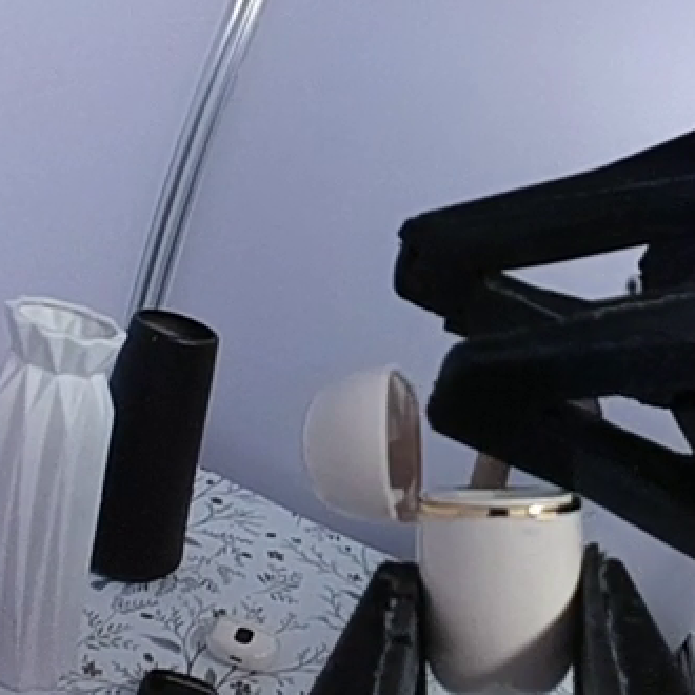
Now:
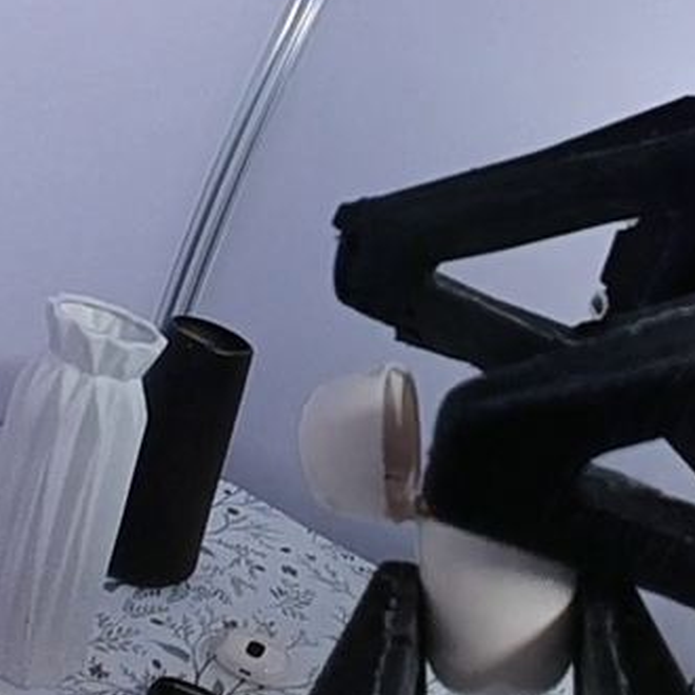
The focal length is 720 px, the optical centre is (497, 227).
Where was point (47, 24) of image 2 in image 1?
out of view
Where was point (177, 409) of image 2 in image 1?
[149, 402]
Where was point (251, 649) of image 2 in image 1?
[240, 636]
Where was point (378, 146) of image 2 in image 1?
[333, 125]
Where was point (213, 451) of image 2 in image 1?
[188, 442]
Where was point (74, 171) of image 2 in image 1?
[33, 175]
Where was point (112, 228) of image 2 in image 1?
[76, 228]
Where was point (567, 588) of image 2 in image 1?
moved
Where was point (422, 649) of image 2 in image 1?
on the gripper
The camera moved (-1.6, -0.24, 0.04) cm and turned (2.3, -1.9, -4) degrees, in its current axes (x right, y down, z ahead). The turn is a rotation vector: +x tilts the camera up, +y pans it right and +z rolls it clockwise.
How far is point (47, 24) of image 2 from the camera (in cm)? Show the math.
Same point in image 1: out of view, so can't triangulate
Depth ≈ 50.4 cm
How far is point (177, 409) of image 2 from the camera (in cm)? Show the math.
Same point in image 1: (149, 402)
Lens distortion: too large to triangulate
Depth ≈ 47.9 cm
